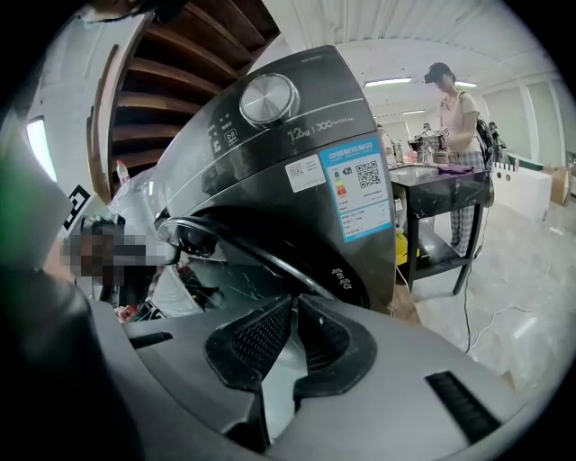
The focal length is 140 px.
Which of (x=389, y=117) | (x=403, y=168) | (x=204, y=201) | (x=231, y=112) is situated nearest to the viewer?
(x=231, y=112)

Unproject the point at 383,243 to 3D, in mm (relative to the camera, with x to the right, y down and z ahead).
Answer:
(119, 17, 158)

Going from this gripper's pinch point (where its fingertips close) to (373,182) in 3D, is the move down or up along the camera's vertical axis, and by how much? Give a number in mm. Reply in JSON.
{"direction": "up", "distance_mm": 107}

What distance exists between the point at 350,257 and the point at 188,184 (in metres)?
0.28

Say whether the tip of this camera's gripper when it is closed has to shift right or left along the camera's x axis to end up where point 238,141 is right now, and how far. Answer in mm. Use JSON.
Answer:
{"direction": "left", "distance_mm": 59}

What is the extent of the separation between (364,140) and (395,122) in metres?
5.33

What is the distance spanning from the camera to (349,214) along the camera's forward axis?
15.2 cm

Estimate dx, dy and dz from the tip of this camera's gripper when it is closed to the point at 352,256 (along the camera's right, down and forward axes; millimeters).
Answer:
(87, -19, 66)

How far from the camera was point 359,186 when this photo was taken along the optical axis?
0.14 meters

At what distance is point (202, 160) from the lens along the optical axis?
16.5cm

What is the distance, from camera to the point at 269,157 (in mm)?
145

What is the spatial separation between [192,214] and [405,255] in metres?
0.95

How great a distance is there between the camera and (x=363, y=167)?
13.0 centimetres

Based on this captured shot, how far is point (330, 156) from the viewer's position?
0.13m

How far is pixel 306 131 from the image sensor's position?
0.13m

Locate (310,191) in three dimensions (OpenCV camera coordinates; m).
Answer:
(0.021, -0.044, 0.150)

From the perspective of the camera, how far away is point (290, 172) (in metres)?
0.15

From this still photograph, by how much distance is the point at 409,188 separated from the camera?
1.379 ft

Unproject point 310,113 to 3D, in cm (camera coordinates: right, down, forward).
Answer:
(1.9, -12.4, 11.8)

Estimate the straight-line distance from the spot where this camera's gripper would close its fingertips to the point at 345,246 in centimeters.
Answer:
10.2

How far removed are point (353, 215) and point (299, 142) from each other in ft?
0.34

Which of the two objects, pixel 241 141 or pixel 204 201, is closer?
pixel 241 141

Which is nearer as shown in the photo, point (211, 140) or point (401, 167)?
point (211, 140)

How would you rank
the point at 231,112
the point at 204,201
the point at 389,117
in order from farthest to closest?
the point at 389,117 > the point at 204,201 > the point at 231,112

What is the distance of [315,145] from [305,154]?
1.4 centimetres

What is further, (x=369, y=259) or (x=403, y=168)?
(x=403, y=168)

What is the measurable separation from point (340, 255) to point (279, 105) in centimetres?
19.0
